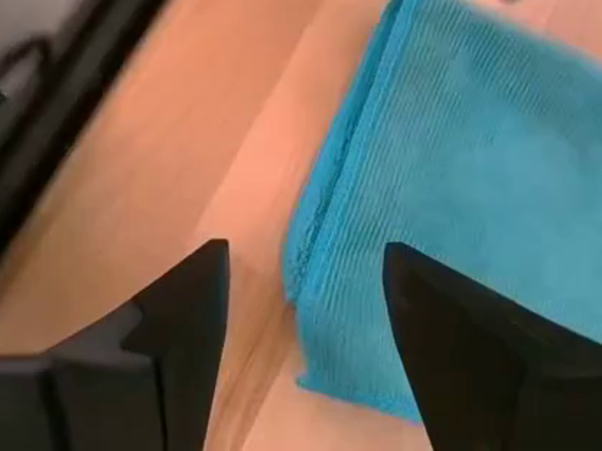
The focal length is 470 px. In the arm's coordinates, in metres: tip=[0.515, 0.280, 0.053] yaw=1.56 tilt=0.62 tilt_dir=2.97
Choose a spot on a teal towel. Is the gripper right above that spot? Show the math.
Teal towel: pixel (505, 161)
Going straight down, the gripper lands at: (277, 285)
Gap right in the picture ≈ 0.088 m
Gap up in the picture ≈ 0.046 m
Picture right, in the arm's axes = (cos(yaw), sin(yaw)) = (cos(1.56), sin(1.56)) = (0.011, 1.000)
Picture up, in the arm's axes = (-sin(yaw), cos(yaw)) = (-1.000, 0.011)
Move = gap right × picture right + gap up × picture up = 0.088 × (0.011, 1.000) + 0.046 × (-1.000, 0.011) = (-0.045, 0.089) m
Target = tip + move = (0.515, 0.280) + (-0.045, 0.089) = (0.470, 0.369) m
Length of the move = √((-0.045)² + 0.089²) = 0.100 m
Lined up (within 0.02 m)? 0.100 ≥ 0.02, so no
